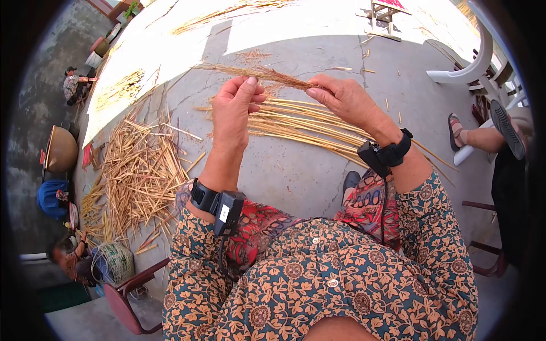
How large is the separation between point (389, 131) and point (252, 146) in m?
0.615

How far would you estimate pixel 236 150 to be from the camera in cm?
25.1

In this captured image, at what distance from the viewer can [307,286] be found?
7.84 inches

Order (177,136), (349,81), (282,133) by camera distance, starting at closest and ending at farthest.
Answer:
(349,81) → (282,133) → (177,136)

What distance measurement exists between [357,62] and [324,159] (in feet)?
1.974

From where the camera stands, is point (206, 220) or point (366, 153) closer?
point (206, 220)

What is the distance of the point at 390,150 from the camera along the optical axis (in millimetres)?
222

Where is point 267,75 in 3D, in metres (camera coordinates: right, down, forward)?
(-0.008, -0.159, 0.240)

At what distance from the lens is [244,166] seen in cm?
77.3

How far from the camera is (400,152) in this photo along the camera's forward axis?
0.214 metres

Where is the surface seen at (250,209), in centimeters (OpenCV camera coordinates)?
(-5.3, 7.7, 40.6)

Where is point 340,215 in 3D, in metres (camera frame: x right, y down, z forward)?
(0.187, 0.105, 0.450)

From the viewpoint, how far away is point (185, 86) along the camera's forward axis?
86.5 centimetres

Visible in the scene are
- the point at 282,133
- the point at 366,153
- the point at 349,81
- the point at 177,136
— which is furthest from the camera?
the point at 177,136

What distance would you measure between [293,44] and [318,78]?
82.1cm

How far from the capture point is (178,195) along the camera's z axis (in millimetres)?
311

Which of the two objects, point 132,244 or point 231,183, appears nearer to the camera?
point 231,183

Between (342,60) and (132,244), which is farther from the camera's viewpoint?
(132,244)

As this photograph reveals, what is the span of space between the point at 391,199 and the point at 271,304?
0.291 m

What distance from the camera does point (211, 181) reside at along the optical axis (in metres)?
0.247

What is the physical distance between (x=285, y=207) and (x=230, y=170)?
50.0 centimetres

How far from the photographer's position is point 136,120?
2.945ft

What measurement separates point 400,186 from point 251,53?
980 mm
